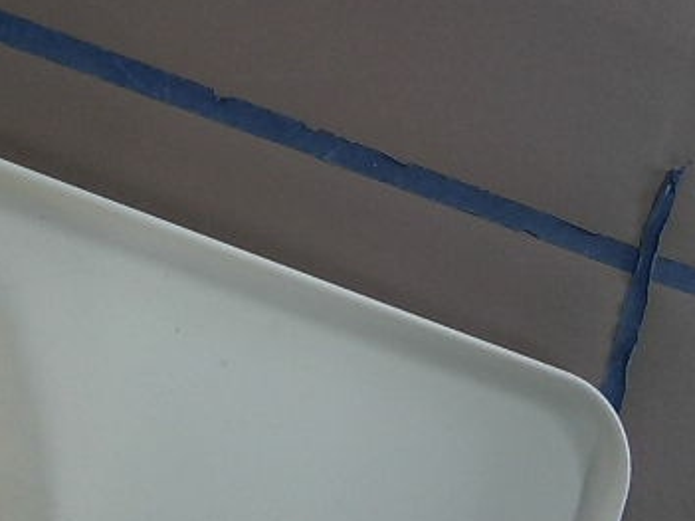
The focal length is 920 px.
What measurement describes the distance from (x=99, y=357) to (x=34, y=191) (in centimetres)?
5.4

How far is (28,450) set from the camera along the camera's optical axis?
0.28m

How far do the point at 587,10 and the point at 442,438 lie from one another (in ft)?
0.54

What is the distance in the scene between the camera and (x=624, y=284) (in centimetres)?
33.6

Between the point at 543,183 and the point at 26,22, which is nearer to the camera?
the point at 26,22

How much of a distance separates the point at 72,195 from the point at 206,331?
0.193 ft

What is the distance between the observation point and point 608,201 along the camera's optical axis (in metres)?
0.34

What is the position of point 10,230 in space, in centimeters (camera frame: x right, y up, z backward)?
(-10.2, 0.9, -28.3)

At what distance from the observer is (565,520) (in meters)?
0.32

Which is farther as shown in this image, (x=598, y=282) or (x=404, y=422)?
(x=598, y=282)

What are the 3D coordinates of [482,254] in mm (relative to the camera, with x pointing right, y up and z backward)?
(47, 2, -323)

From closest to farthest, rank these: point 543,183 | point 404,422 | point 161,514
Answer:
point 161,514 → point 404,422 → point 543,183

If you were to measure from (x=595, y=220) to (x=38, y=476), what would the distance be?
0.680ft

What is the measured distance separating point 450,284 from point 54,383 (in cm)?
13.3

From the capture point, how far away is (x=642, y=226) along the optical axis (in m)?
0.34

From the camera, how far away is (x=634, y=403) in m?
0.33

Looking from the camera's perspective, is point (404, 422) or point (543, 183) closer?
point (404, 422)

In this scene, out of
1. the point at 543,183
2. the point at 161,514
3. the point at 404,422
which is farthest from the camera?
the point at 543,183

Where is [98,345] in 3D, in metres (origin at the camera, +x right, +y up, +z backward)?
(-0.077, -0.026, -0.287)

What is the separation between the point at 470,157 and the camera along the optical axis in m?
0.32

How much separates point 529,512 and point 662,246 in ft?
0.36

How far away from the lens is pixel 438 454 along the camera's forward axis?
1.021 feet

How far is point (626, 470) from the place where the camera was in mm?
320
